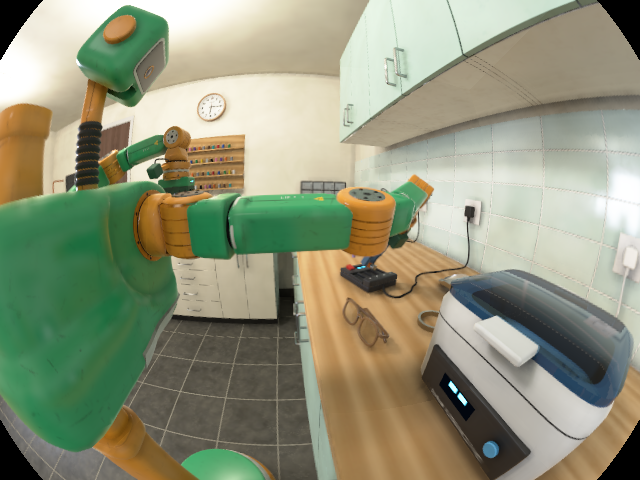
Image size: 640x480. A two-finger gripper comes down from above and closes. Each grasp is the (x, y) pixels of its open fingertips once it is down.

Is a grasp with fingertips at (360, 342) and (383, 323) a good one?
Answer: Yes

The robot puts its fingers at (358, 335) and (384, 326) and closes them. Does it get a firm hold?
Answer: Yes

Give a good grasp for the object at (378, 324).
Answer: [[351, 332], [375, 315]]

